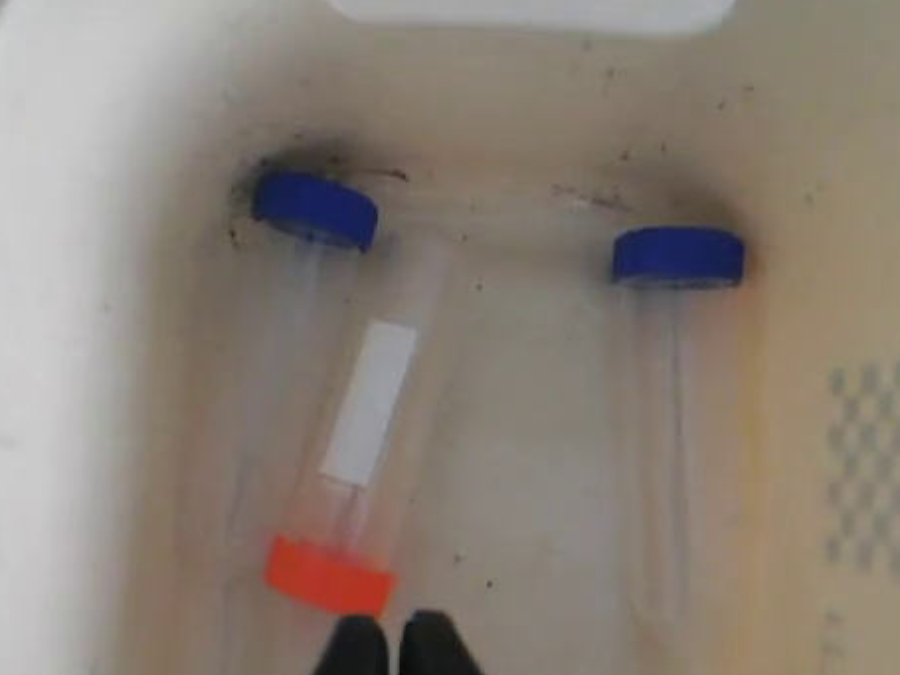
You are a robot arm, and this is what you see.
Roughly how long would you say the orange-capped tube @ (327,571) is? 10.9 cm
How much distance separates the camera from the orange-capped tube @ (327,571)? 26.0 cm
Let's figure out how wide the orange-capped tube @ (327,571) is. 3.0 cm
